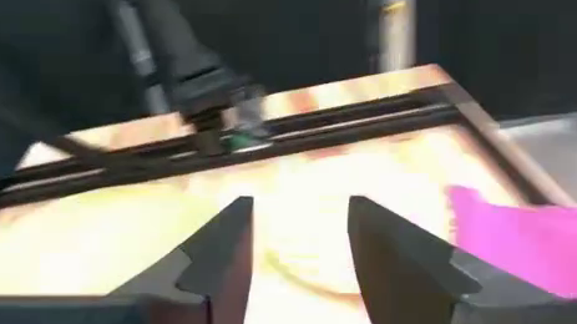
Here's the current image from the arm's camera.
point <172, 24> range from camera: 51 centimetres
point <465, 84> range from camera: 159 centimetres
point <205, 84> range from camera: 51 centimetres
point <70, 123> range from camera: 129 centimetres
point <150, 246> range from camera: 50 centimetres
